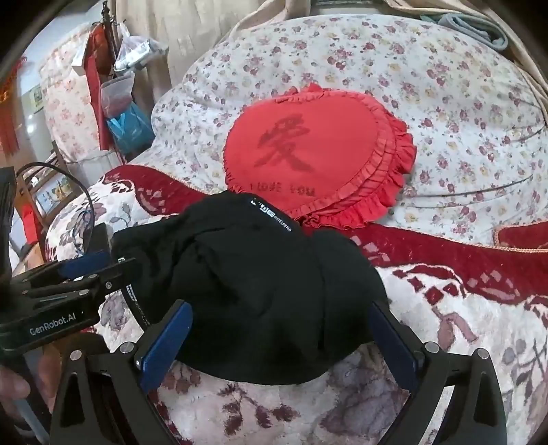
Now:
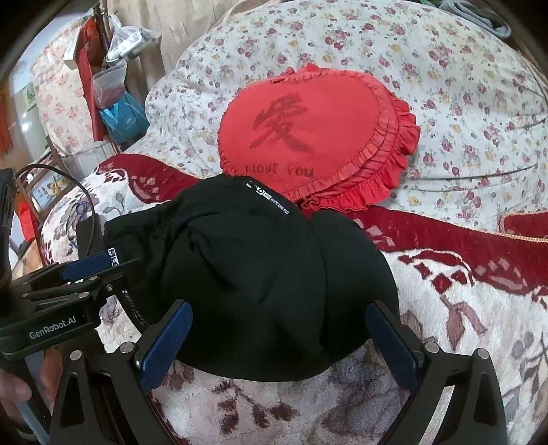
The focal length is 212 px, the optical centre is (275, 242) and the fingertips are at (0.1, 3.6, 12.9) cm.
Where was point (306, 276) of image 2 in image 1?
[307, 289]
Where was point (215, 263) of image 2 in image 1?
[221, 275]
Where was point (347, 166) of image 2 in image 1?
[346, 186]
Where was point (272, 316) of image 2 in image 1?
[273, 322]
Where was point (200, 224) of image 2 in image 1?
[207, 238]
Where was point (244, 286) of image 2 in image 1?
[247, 297]
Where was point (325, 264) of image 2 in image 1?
[324, 280]
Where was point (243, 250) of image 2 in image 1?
[248, 264]
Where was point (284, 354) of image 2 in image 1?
[285, 359]
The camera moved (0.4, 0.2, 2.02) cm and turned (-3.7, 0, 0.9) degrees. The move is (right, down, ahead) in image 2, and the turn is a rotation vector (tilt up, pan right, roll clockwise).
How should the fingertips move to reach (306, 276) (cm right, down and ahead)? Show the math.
Match in image 1: (307, 289)
Lens distortion: small
With the camera's turn undone = (307, 289) rotated by (3.7, 0, -0.9) degrees = (307, 274)
Disparity in y = 274 - 276 = -2 px, too small to triangulate
Depth: about 18.3 cm
Right of the camera = (x - centre x) * depth / focal length = (306 - 275) * 18.3 / 212 = 2.7 cm
Down from the camera = (y - centre y) * depth / focal length = (276 - 242) * 18.3 / 212 = 2.9 cm
From the fingertips = (right, down, depth) - fingertips = (2.7, 2.9, 18.3) - (0.1, 3.6, 12.9) = (2.6, -0.7, 5.4) cm
Between the fingers? no
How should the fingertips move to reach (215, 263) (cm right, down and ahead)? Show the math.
Match in image 1: (221, 275)
Lens distortion: small
With the camera's turn undone = (221, 275) rotated by (3.7, 0, -0.9) degrees = (222, 262)
Disparity in x = 222 - 215 = 7 px, too small to triangulate
Depth: about 24.6 cm
Right of the camera: about -7.2 cm
Down from the camera: about 2.4 cm
From the fingertips = (right, down, depth) - fingertips = (-7.2, 2.4, 24.6) - (0.1, 3.6, 12.9) = (-7.3, -1.2, 11.7) cm
Between the fingers? no
